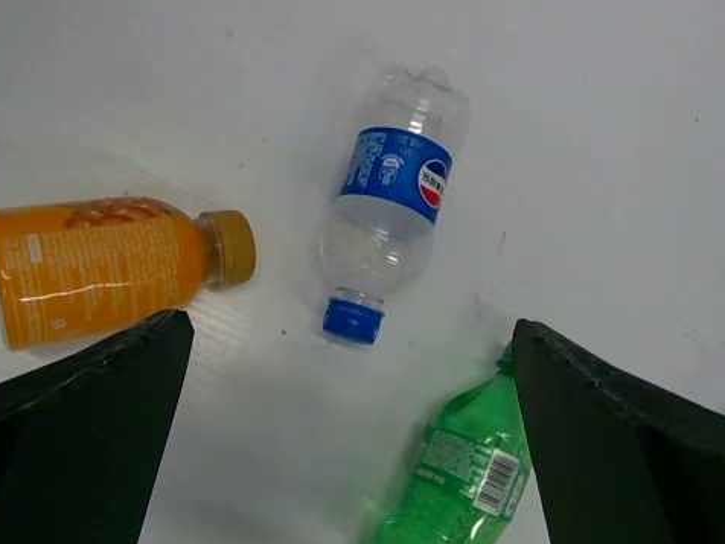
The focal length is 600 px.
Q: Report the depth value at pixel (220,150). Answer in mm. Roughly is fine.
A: 342
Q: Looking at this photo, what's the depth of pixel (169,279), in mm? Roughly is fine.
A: 274
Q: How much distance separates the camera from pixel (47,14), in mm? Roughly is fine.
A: 322
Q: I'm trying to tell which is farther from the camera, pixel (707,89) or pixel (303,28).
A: pixel (707,89)
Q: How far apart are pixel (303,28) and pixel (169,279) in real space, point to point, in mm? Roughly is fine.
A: 187
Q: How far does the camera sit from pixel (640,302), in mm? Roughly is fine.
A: 420
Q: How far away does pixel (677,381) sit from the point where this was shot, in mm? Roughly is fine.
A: 422
